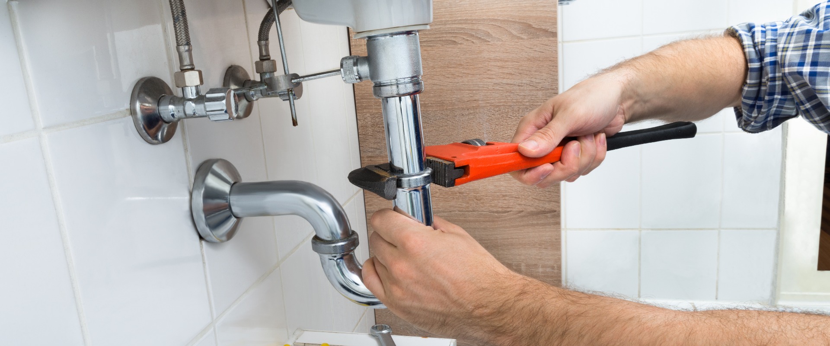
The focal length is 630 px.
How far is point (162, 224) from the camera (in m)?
0.539
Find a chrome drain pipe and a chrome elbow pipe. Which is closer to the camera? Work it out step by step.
Chrome drain pipe: pixel (398, 123), depth: about 52.1 cm
Chrome elbow pipe: pixel (280, 200), depth: about 57.8 cm
Depths: 52.1 < 57.8
Closer to the camera: chrome drain pipe
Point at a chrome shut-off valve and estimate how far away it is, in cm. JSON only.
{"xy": [175, 108], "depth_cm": 52.0}
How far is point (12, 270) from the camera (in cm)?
41.7
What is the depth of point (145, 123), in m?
0.516
